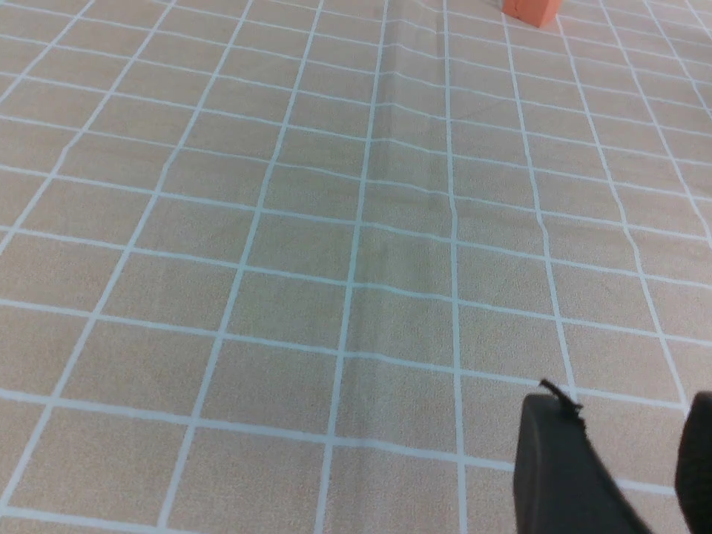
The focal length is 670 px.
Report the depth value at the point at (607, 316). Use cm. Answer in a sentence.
By my estimate, the point at (607, 316) is 31 cm from the camera.
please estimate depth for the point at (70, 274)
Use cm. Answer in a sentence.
From the viewpoint of this photo, the point at (70, 274) is 27 cm away.
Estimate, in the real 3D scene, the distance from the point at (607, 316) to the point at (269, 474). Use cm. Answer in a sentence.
The point at (269, 474) lies at a distance from the point at (607, 316) of about 18 cm.
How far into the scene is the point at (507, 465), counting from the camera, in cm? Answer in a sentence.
The point at (507, 465) is at a depth of 24 cm.
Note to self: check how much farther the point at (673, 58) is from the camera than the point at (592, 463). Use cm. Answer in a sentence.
With the point at (592, 463) set to zero depth, the point at (673, 58) sits at 48 cm.
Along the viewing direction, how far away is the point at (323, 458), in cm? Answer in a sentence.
The point at (323, 458) is at a depth of 23 cm.
